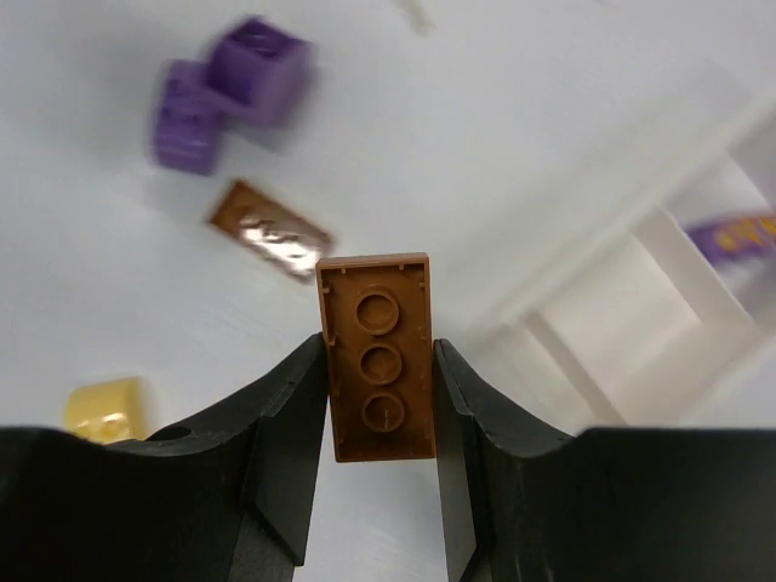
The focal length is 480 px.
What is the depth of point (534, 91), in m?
0.288
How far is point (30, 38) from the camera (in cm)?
26.8
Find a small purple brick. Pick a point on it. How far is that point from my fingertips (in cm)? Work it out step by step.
Where the fingertips would meet: at (380, 348), depth ~ 14.9 cm
Small purple brick: at (187, 130), depth ~ 25.3 cm
Ahead = object depth - fingertip depth = 25.3 - 14.9 = 10.4 cm
Right of the fingertips ~ -10.7 cm
Down from the fingertips ~ -10.3 cm
Distance = sqrt(ahead**2 + right**2 + down**2) = sqrt(10.4**2 + (-10.7)**2 + (-10.3)**2) = 18.1 cm
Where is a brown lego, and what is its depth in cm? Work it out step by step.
Location: (376, 303)
Edge pixels: (372, 256), (381, 460)
Apparent size = sqrt((381 - 372)**2 + (460 - 256)**2) = 204 px
Real size ~ 6.2 cm
Distance from the camera = focal length * real size / apparent size = 480 * 6.2 / 204 = 14.6 cm
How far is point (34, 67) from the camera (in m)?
0.268
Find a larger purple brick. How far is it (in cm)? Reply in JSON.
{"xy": [257, 73], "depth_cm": 23.1}
